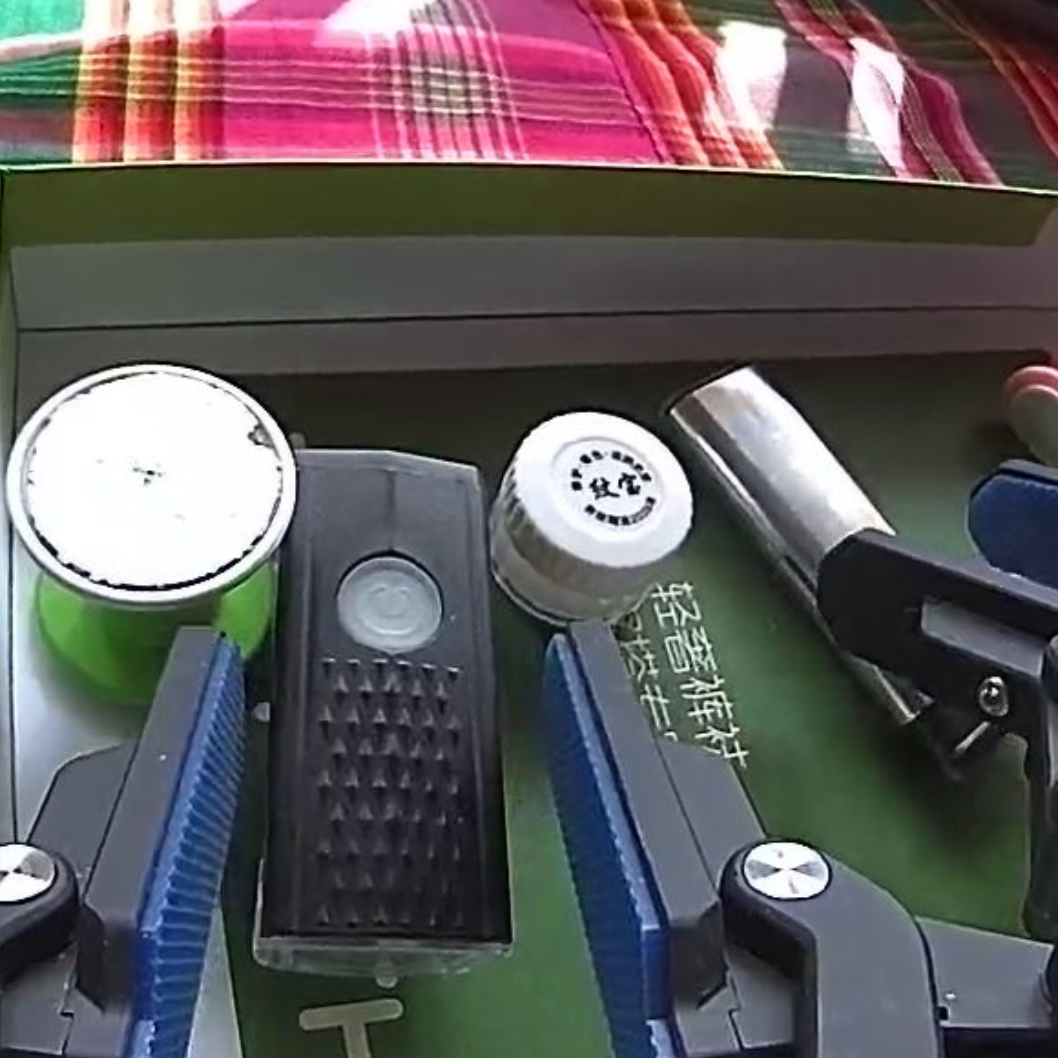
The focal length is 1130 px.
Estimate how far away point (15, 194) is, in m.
0.159
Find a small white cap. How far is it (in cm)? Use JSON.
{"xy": [593, 498], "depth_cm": 15.4}
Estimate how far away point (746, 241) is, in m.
0.194
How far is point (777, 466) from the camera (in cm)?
17.4
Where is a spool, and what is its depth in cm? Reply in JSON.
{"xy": [148, 491], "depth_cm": 12.8}
